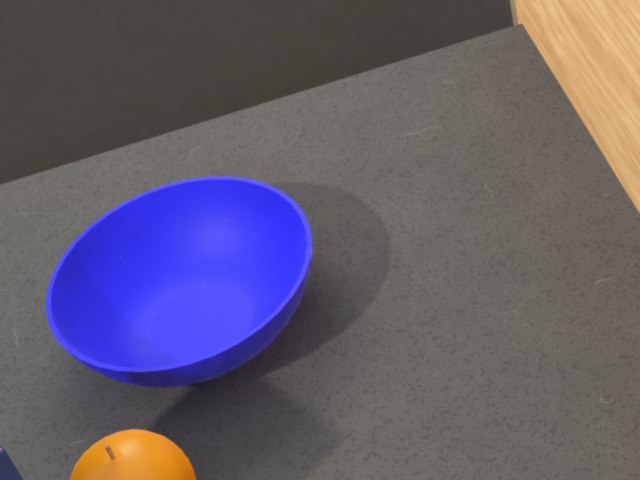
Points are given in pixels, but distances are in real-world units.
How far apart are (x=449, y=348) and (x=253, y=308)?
0.131 m

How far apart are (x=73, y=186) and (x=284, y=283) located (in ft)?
0.755

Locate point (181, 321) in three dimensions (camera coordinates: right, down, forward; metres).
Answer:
(-0.087, 0.051, 0.811)

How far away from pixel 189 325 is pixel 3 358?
0.126 m

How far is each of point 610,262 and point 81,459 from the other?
329 millimetres

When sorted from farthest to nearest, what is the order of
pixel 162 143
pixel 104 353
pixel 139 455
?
1. pixel 162 143
2. pixel 104 353
3. pixel 139 455

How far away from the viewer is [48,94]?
1069mm

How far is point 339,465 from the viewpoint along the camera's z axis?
2.307 feet

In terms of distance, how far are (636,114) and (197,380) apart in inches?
11.47

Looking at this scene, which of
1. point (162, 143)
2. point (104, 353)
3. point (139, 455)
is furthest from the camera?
point (162, 143)

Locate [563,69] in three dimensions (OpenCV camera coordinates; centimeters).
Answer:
(16.6, -11.6, 88.0)

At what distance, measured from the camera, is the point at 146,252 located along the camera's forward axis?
33.05 inches

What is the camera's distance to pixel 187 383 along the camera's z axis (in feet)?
2.415

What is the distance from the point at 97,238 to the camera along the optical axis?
82.5 centimetres

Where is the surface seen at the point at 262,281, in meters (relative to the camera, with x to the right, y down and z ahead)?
(-0.036, 0.026, 0.816)

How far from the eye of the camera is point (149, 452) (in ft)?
2.173

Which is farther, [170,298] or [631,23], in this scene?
[170,298]

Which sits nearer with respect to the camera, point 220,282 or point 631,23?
point 631,23

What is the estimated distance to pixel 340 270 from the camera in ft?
2.681

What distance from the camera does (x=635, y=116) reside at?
734mm

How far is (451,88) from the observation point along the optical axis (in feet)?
3.057

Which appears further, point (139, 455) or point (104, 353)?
point (104, 353)
